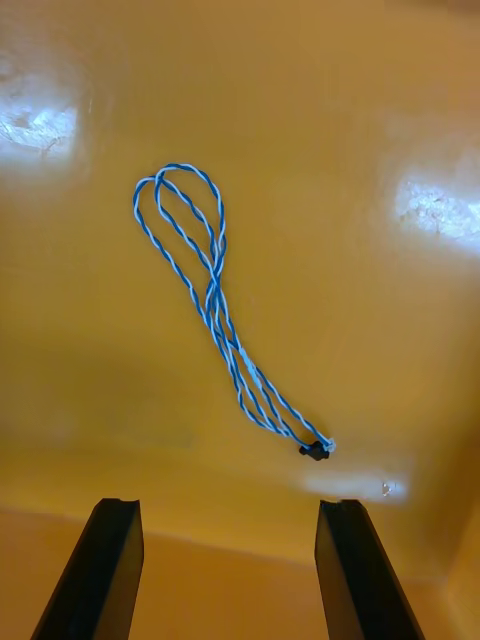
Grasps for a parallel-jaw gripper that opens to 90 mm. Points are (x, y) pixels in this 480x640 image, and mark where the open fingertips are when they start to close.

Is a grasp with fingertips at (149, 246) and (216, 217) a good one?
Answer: Yes

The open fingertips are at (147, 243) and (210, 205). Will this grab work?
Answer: Yes

